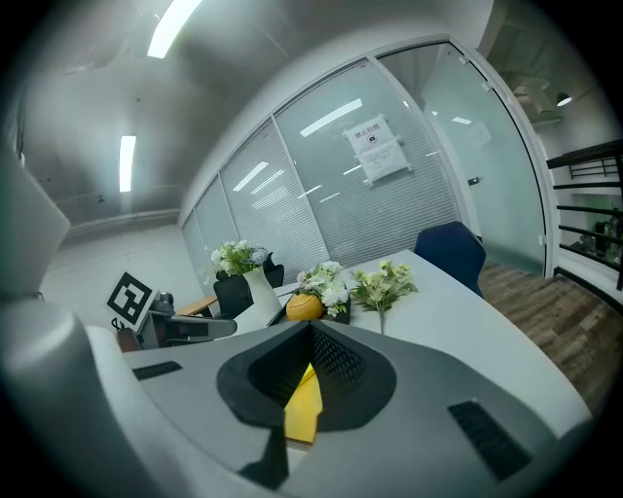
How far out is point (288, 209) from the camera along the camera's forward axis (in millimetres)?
1363

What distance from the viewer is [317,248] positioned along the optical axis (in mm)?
1300

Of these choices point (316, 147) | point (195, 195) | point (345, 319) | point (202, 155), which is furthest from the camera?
point (195, 195)

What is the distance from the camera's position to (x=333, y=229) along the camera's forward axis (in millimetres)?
1206

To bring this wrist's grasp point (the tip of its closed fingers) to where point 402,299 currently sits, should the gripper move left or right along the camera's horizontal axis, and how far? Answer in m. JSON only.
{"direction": "right", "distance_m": 0.277}

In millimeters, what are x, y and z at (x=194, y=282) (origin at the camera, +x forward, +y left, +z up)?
(2850, 2706, -792)

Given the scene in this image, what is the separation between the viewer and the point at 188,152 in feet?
6.414

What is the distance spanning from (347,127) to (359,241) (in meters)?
0.928

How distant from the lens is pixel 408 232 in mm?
952

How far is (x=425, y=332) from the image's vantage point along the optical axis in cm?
23.2

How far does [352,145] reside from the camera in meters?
0.971

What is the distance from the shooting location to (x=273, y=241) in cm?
153.0

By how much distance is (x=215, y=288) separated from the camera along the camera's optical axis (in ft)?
5.707

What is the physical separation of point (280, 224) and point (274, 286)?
61.1 cm

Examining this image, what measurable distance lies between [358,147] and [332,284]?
108.0cm

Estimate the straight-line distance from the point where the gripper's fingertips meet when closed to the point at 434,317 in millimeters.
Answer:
336

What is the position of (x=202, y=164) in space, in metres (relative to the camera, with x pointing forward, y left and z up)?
(1.946, 1.810, 1.409)

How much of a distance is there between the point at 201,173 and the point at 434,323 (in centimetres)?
314.3

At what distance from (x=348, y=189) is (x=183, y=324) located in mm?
1185

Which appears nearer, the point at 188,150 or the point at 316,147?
the point at 316,147

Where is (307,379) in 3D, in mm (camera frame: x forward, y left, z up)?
(231, 7, -257)

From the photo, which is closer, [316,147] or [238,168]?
[316,147]

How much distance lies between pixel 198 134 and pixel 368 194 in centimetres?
283.5

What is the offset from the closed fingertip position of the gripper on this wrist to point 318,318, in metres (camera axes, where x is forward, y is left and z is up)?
(0.250, -0.028, -0.127)

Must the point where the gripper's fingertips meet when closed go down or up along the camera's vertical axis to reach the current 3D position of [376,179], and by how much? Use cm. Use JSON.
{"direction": "up", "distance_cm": 55.9}

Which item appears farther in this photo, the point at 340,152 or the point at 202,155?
the point at 202,155

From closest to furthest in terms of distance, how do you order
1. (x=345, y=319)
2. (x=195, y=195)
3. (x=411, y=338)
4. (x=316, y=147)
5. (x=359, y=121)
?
1. (x=411, y=338)
2. (x=345, y=319)
3. (x=359, y=121)
4. (x=316, y=147)
5. (x=195, y=195)
